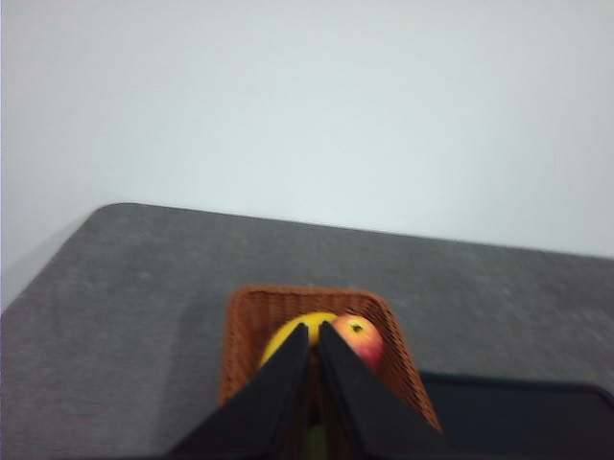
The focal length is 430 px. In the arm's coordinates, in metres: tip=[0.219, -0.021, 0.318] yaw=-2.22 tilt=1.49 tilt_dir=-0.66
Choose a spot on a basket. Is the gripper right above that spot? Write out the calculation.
Basket: at (251, 325)
Spot straight below the gripper: below the picture
Gap right in the picture ≈ -0.040 m
Gap up in the picture ≈ 0.320 m
Picture right, in the arm's axes = (cos(yaw), sin(yaw)) = (cos(-2.22), sin(-2.22)) = (-0.605, -0.797)
Picture up, in the arm's axes = (-sin(yaw), cos(yaw)) = (0.797, -0.605)
Move = gap right × picture right + gap up × picture up = -0.040 × (-0.605, -0.797) + 0.320 × (0.797, -0.605) = (0.279, -0.162) m
New position = tip + move = (0.219, -0.021) + (0.279, -0.162) = (0.498, -0.183) m
Length of the move = √(0.279² + (-0.162)²) = 0.323 m
Lined up (within 0.02 m)? 0.323 ≥ 0.02, so no
